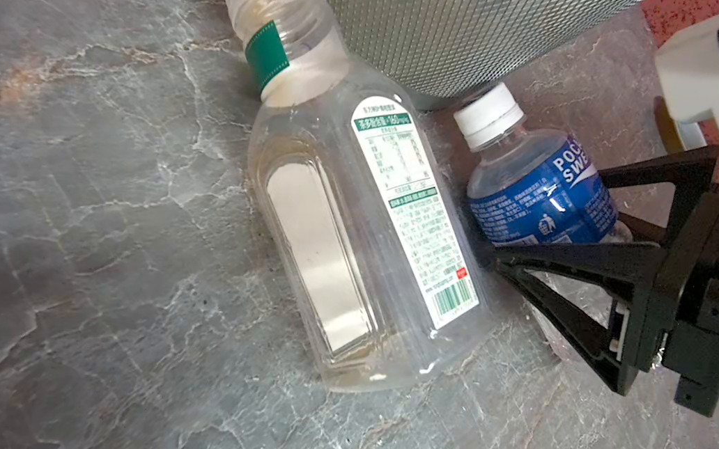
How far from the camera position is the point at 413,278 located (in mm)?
155

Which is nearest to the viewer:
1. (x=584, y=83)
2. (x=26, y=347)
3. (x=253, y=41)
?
(x=26, y=347)

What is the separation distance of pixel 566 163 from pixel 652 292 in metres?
0.072

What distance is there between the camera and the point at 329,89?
0.167m

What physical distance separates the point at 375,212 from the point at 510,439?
0.162 m

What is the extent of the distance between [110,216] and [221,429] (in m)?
0.079

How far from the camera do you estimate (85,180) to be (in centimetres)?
15.3

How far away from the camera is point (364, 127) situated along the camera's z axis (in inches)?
6.33

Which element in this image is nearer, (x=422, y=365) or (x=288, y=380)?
(x=422, y=365)

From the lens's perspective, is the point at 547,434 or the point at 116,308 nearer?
the point at 116,308

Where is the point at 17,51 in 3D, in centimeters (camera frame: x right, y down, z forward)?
(-11.8, -5.6, 15.0)

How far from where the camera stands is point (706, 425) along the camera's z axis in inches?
15.94

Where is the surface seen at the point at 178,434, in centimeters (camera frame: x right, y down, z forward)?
(-6.0, 6.5, 15.1)

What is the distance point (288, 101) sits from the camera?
169 millimetres

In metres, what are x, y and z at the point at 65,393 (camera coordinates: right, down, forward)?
(-0.088, 0.047, 0.133)

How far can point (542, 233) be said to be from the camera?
0.248 meters

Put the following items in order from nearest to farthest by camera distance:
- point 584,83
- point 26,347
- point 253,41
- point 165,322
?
point 26,347
point 165,322
point 253,41
point 584,83

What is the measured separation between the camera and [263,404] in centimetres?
17.2

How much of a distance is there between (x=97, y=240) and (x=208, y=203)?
4.3cm

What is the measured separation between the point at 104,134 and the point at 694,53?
213 mm

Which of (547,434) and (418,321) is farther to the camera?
(547,434)

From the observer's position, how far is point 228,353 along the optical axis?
0.169 meters

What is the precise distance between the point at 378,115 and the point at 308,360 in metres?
0.095
